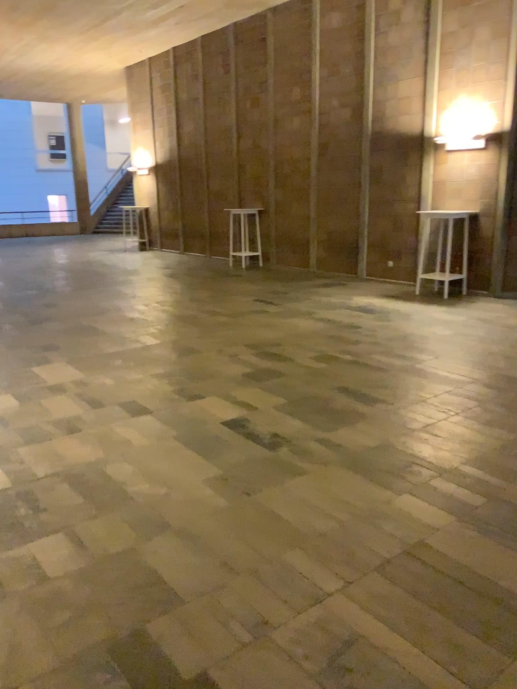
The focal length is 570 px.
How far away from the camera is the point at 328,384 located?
176 inches

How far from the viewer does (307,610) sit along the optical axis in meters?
2.09

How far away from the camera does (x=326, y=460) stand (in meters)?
3.26

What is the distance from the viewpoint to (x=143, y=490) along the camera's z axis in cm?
294

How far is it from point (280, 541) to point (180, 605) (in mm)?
560

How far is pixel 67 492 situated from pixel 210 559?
37.6 inches

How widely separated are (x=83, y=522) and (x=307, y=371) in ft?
8.20

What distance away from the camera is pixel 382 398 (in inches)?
165

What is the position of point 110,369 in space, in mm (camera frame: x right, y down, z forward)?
(-1244, 269, 4840)

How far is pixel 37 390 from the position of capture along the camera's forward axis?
4.38 metres

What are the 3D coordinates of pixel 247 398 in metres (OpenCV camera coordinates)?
(-0.07, 0.45, 4.20)

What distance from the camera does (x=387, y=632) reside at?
1988 millimetres

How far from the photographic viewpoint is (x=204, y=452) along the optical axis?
337 cm

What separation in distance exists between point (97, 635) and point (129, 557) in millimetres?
431

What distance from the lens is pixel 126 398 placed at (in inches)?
166

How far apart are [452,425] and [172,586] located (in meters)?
2.22

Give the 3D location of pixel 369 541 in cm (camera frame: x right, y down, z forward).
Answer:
(49, 89, 250)

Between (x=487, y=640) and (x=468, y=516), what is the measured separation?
78 centimetres
